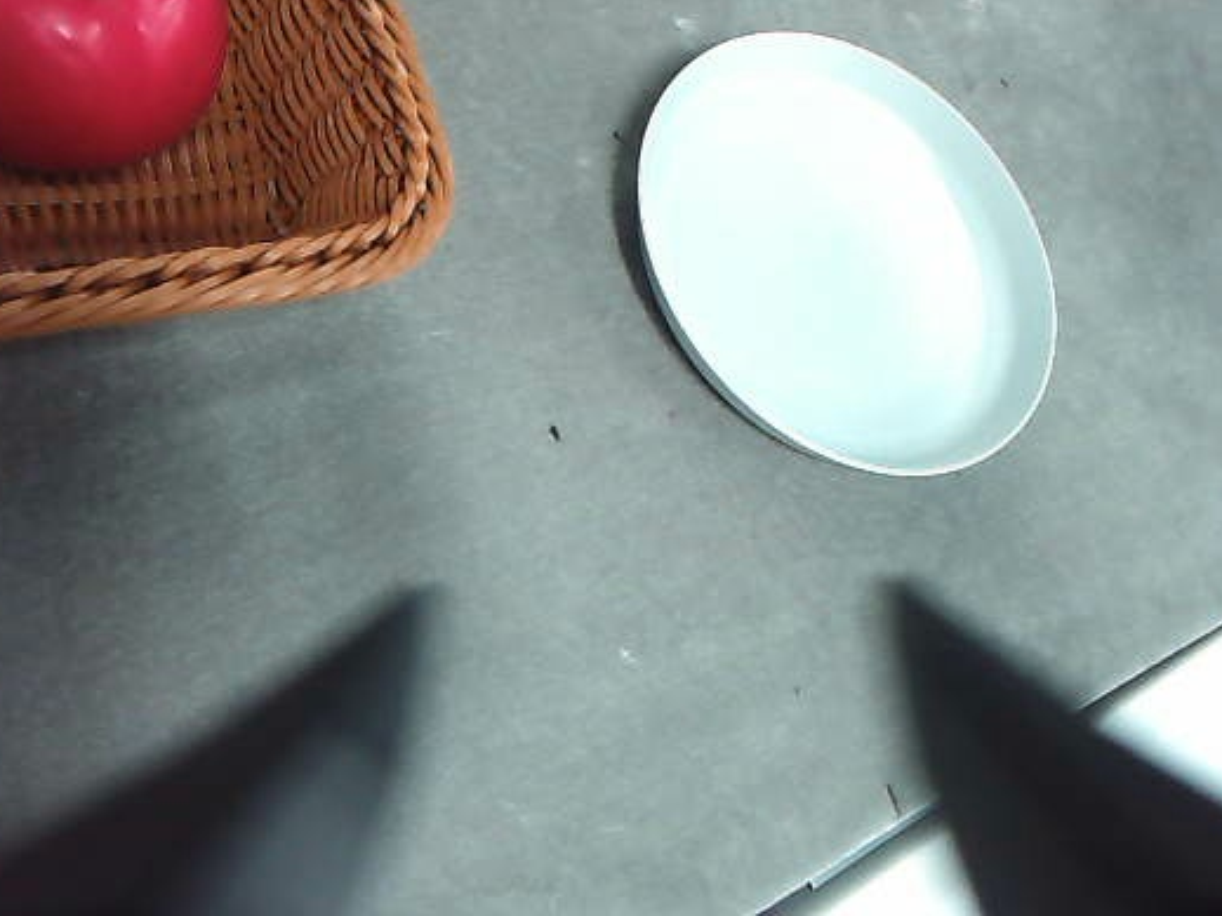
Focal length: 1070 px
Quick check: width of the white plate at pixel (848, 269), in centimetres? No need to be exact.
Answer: The real width of the white plate at pixel (848, 269) is roughly 19 centimetres.
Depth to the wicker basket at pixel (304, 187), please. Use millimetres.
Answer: The range from the camera to the wicker basket at pixel (304, 187) is 318 millimetres.
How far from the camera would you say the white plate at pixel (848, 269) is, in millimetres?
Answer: Seen from the camera, the white plate at pixel (848, 269) lies at a depth of 420 millimetres.
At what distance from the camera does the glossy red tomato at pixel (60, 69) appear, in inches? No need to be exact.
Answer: Measured from the camera, the glossy red tomato at pixel (60, 69) is 10 inches away.
